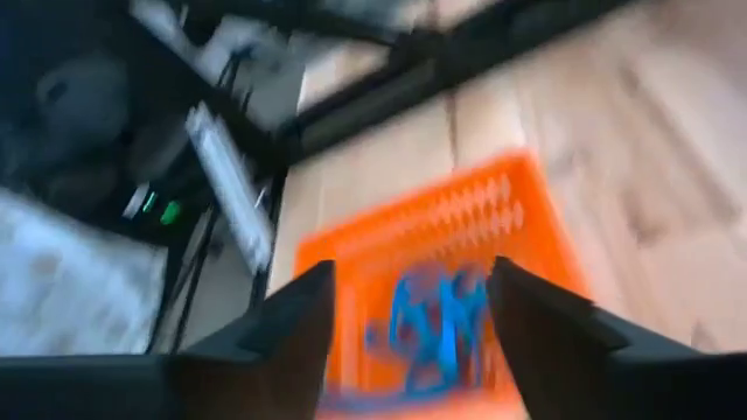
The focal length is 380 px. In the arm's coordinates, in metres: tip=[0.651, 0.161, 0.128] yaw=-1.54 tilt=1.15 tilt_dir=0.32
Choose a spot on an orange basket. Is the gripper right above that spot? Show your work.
Orange basket: at (479, 217)
Where the gripper would land: (534, 383)
Gap right in the image: about -0.001 m
Gap up in the image: about 0.084 m
Image right, in the arm's axes = (cos(yaw), sin(yaw)) = (cos(-1.54), sin(-1.54)) = (0.031, -1.000)
Image up, in the arm's axes = (-sin(yaw), cos(yaw)) = (1.000, 0.031)
Move = gap right * image right + gap up * image up = -0.001 * (0.031, -1.000) + 0.084 * (1.000, 0.031) = (0.084, 0.004) m
Target = tip + move = (0.651, 0.161) + (0.084, 0.004) = (0.735, 0.165) m
Length of the move = sqrt(0.084^2 + 0.004^2) = 0.084 m
Lined up (within 0.02 m)? 0.084 >= 0.02, so no
